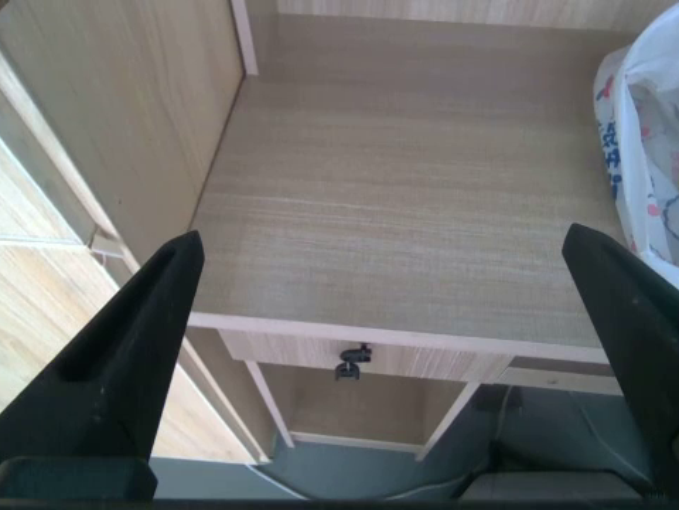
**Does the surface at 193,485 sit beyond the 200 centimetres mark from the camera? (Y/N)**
N.

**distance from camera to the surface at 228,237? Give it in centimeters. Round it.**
Approx. 42 centimetres.

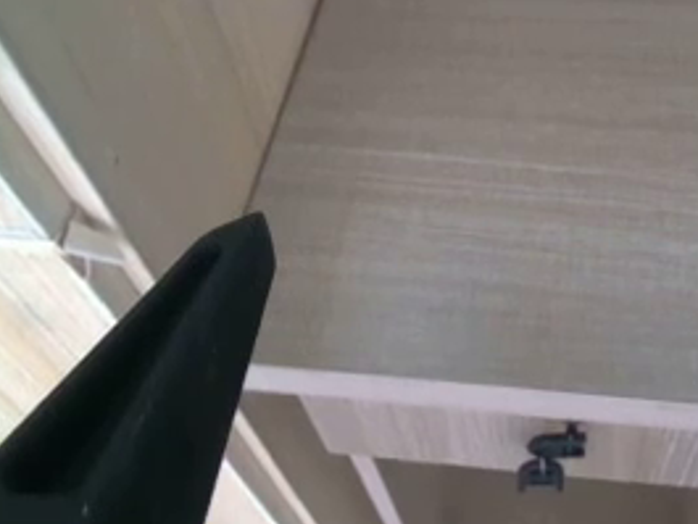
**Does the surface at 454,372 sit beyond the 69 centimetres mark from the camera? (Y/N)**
N.

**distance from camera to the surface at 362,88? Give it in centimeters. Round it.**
Approx. 48 centimetres.

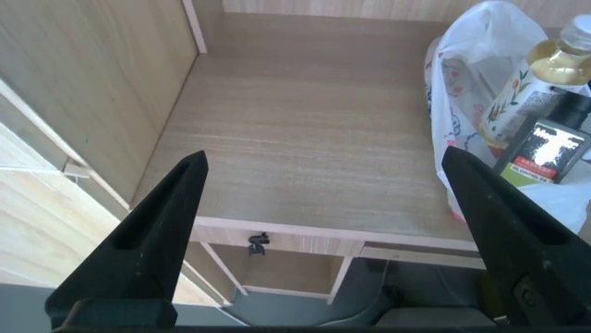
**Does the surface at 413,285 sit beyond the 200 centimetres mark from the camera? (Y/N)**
N.

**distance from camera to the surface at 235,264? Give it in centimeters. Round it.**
Approx. 78 centimetres.

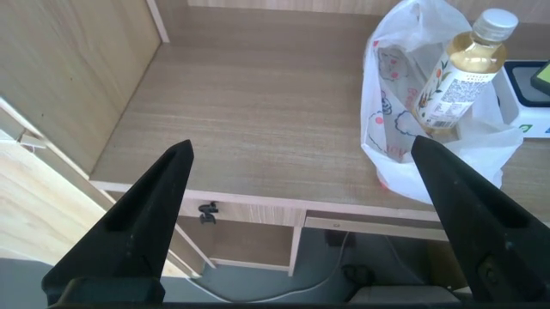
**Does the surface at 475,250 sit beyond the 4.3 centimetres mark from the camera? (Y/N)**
Y.

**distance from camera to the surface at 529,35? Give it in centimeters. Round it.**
Approx. 59 centimetres.

